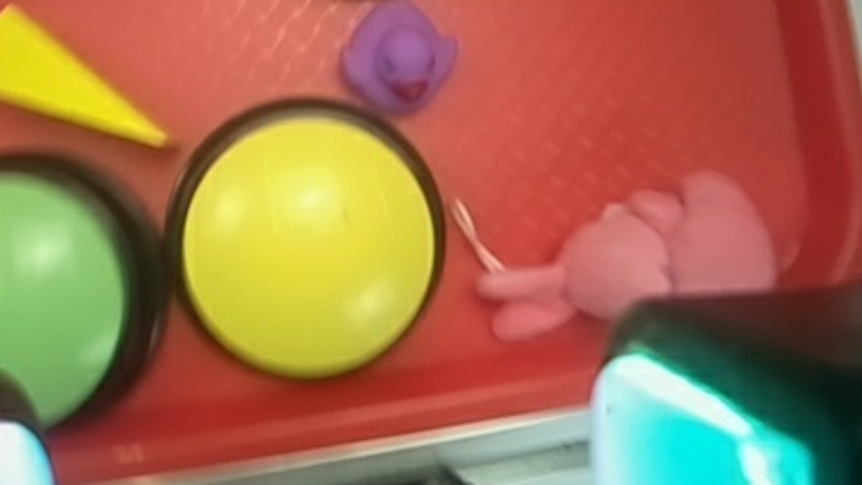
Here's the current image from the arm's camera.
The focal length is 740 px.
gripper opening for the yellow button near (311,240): 7.2cm.
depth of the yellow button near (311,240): 20.2cm.
